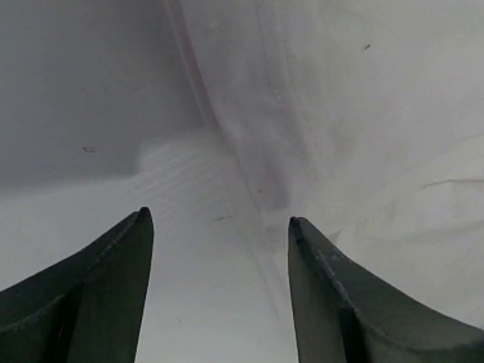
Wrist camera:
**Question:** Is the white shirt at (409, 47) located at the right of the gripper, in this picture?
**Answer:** yes

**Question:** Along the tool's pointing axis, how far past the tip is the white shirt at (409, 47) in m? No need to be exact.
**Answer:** roughly 0.05 metres

